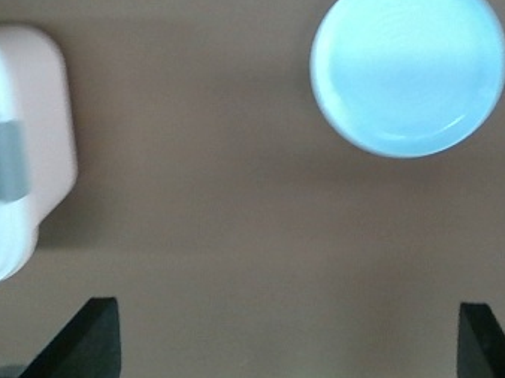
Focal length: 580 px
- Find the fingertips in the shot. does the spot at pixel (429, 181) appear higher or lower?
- higher
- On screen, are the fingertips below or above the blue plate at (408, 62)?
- below
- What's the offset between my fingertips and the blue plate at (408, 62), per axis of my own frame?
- 9.0 centimetres right, 5.5 centimetres up, 41.7 centimetres forward
